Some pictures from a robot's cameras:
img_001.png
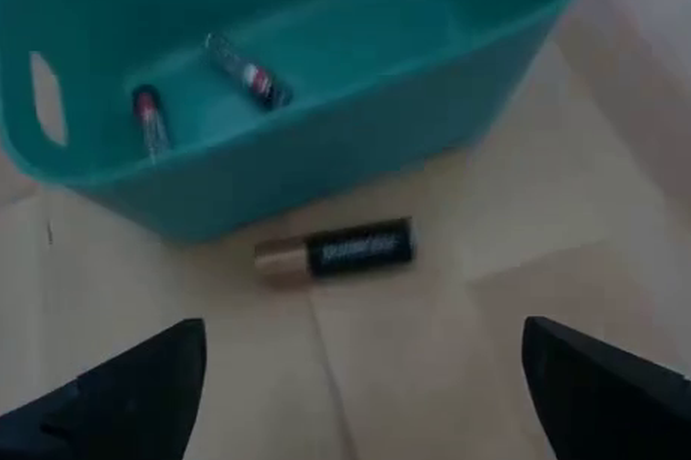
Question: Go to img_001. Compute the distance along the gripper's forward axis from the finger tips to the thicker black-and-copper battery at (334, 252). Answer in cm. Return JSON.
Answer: {"estimate_cm": 4.5}

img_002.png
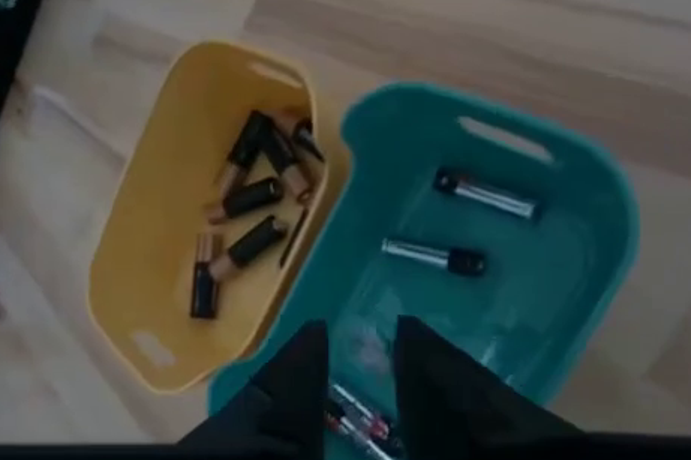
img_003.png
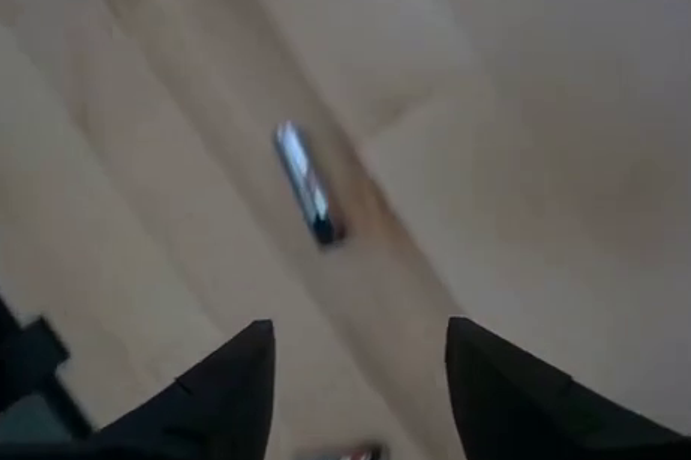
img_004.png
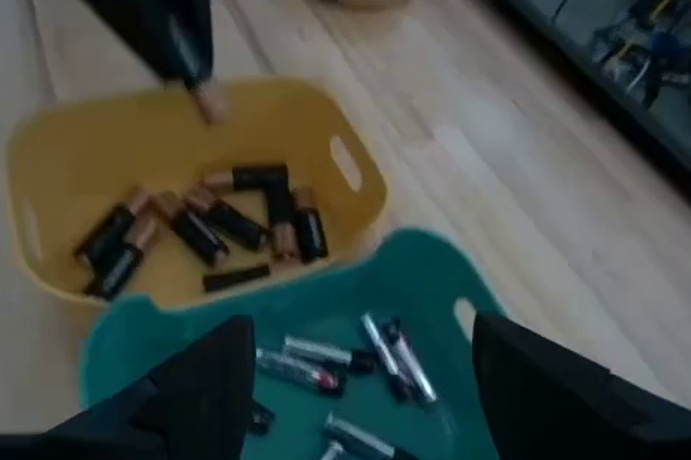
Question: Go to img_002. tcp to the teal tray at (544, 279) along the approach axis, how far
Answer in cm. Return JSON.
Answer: {"estimate_cm": 7.0}

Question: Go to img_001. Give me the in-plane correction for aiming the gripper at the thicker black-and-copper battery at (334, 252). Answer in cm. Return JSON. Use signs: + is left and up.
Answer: {"left_cm": 0.3, "up_cm": 0.3}

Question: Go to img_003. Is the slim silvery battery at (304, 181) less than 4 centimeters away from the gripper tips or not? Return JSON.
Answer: {"estimate": false}

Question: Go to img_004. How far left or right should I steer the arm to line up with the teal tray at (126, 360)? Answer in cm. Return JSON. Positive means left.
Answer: {"left_cm": 7.6}

